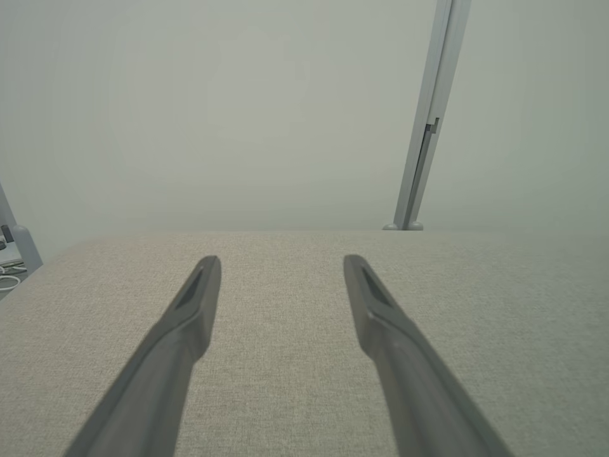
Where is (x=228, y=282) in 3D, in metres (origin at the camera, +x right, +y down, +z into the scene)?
(-0.088, 0.063, 0.355)

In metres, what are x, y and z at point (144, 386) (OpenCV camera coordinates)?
(-0.032, 0.032, 0.059)

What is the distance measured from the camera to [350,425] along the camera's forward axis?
0.704 feet

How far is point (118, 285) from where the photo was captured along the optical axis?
1.144 feet

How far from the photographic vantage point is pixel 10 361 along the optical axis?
24.8 cm

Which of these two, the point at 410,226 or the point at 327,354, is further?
the point at 410,226

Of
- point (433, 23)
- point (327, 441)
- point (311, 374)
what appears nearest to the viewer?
point (327, 441)

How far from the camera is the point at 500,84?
713 millimetres

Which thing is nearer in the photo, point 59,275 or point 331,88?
point 59,275

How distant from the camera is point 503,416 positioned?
0.23 meters

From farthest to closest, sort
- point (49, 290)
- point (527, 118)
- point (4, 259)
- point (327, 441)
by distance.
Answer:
point (4, 259) > point (527, 118) > point (49, 290) > point (327, 441)

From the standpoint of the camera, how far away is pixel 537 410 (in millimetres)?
231

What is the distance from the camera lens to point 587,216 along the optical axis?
87.2cm

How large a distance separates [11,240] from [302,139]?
1.19 metres

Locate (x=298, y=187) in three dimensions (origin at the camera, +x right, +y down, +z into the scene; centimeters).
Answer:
(-1.4, -10.2, 76.5)

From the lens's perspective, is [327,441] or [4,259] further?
[4,259]

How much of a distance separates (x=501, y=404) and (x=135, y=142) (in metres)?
0.77

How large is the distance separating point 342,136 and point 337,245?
1.192 feet

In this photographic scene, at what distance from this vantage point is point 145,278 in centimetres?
36.0

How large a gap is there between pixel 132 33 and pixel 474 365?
0.77 m

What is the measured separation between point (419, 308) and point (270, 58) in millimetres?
570

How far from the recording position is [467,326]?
304mm

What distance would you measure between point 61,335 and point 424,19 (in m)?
0.80
